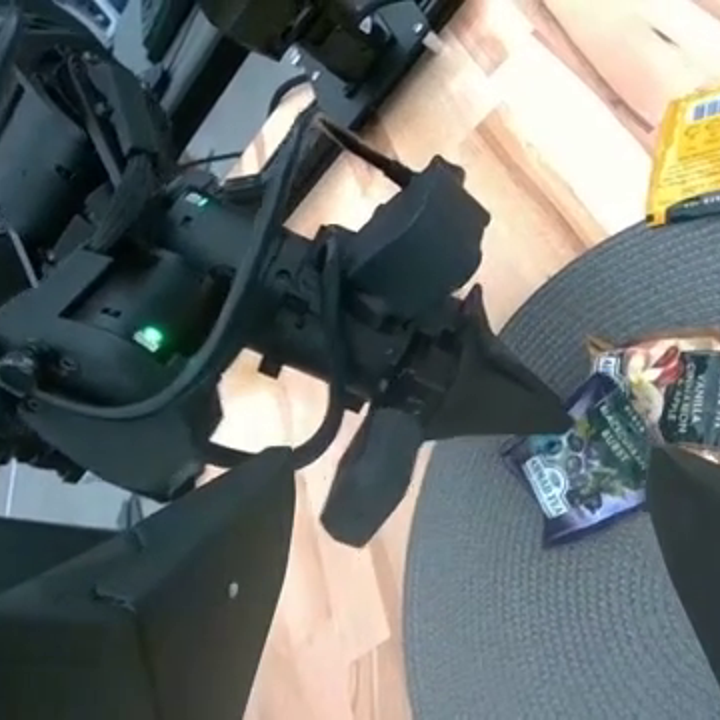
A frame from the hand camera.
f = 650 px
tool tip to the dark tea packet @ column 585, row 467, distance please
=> 0.222 meters
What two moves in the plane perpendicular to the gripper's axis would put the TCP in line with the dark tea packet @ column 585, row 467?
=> right by 0.072 meters, then down by 0.103 meters
